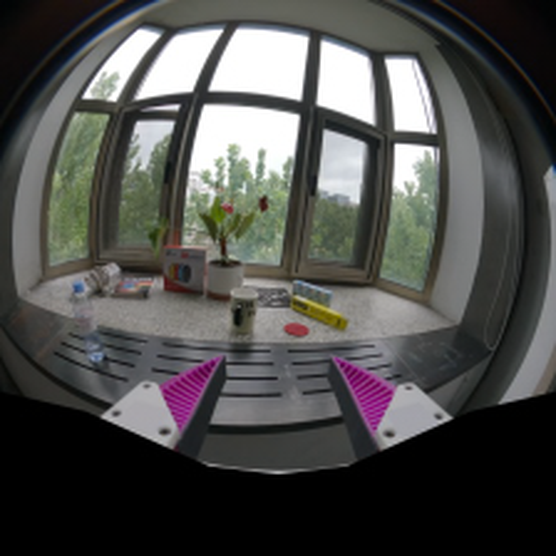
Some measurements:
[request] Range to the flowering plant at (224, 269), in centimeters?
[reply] 88.7 centimeters or so.
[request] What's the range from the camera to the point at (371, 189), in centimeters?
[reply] About 128.2 centimeters from the camera.
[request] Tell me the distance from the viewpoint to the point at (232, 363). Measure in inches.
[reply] 21.2 inches, roughly.
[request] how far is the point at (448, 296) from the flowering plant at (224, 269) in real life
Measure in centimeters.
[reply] I get 127.3 centimeters.
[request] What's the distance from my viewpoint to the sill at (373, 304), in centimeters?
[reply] Looks like 111.1 centimeters.
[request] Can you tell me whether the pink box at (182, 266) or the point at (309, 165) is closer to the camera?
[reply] The pink box at (182, 266) sits closer.
